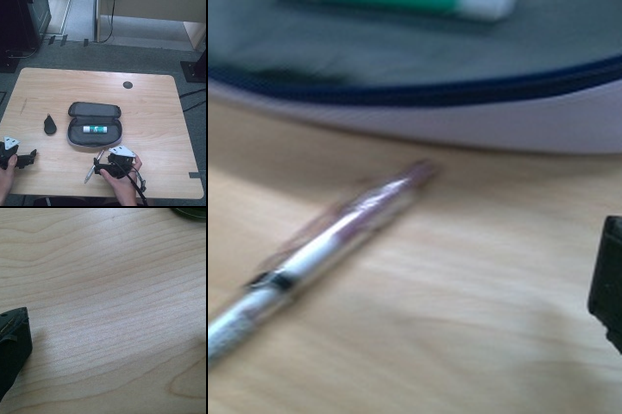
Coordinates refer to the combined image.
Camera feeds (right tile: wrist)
1. Camera distance of the pen seen at (x=293, y=273)? I need it in centimeters. A rough figure will do. Leave out the unit.
12
2. How far back from the lens is the point at (x=569, y=320)? I need it in centimeters. A rough figure will do. Leave out the unit.
12
3. the point at (x=617, y=20) further than 7 cm from cam
Yep
4. Tell me the distance from the viewpoint to the point at (x=360, y=95). I need it in centimeters. A rough figure will do. Leave out the unit.
11
5. At what distance from the camera does the point at (x=306, y=397) appear? I need it in centimeters. A rough figure will do. Leave out the unit.
11
